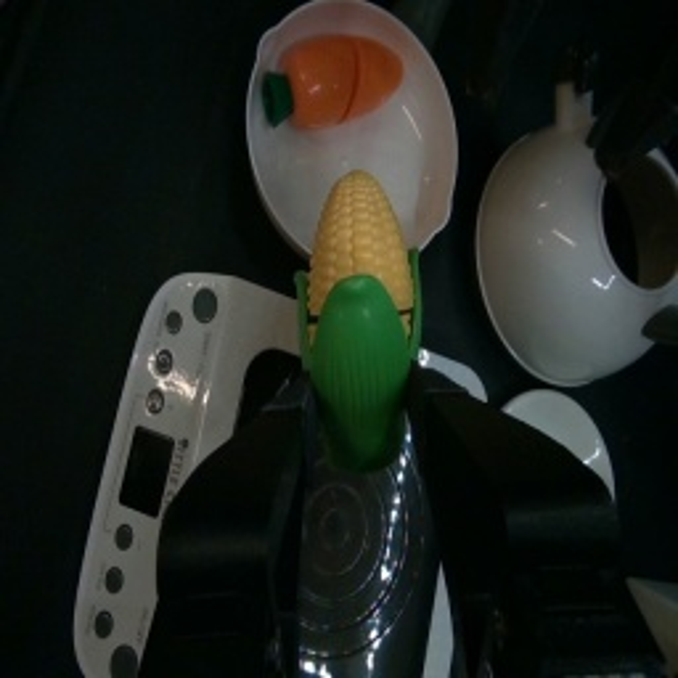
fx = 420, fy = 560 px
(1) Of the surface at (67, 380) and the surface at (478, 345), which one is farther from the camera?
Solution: the surface at (478, 345)
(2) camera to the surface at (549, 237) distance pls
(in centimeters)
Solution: about 21.8 centimetres
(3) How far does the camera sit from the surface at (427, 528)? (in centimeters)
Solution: about 21.3 centimetres
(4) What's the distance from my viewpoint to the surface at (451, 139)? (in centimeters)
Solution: about 23.7 centimetres
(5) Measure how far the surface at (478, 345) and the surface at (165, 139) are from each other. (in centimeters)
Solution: about 20.7 centimetres
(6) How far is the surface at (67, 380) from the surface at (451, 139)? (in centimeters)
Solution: about 22.8 centimetres
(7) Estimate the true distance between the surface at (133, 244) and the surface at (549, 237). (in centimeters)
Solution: about 22.3 centimetres
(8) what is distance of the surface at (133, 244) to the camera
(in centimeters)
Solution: about 22.5 centimetres
